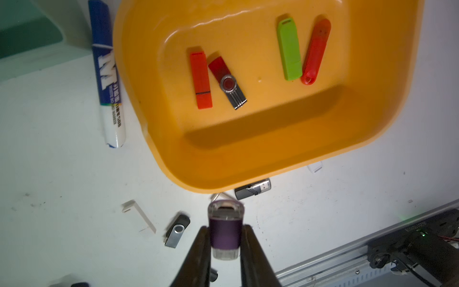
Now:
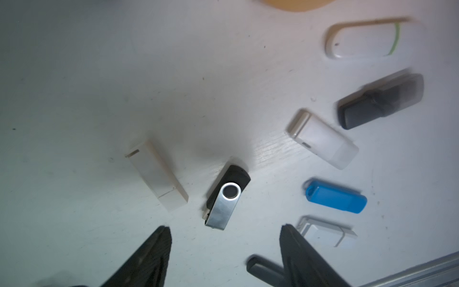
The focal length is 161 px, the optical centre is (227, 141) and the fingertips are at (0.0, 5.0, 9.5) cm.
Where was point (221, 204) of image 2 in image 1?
[173, 235]
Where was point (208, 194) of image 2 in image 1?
[167, 228]
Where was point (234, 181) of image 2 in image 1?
[180, 223]
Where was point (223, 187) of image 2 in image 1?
[175, 226]
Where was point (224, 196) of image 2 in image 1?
[175, 231]
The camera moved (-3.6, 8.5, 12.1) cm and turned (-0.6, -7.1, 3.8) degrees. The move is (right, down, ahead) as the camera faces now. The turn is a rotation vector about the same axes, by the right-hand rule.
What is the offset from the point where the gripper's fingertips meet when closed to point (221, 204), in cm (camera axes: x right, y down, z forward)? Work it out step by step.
In image 1: (173, 235)
Lens distortion: small, but non-square pixels can throw off triangulation
Depth ≈ 12.6 cm
Right of the camera ≈ -0.5 cm
Down from the camera ≈ 4.6 cm
From the fingertips = (right, down, depth) - fingertips = (-0.5, 4.6, 12.6) - (0.0, 5.0, 9.5) = (-0.5, -0.4, 3.1) cm
Would closing now pinch that exact spot? no
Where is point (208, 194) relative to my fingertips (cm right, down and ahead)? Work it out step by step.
In image 1: (167, 228)
Lens distortion: small, but non-square pixels can throw off triangulation
Depth ≈ 13.4 cm
Right of the camera ≈ -1.6 cm
Down from the camera ≈ 4.1 cm
From the fingertips = (right, down, depth) - fingertips = (-1.6, 4.1, 13.4) - (0.0, 5.0, 9.5) = (-1.6, -0.9, 3.9) cm
Would closing now pinch that exact spot? no
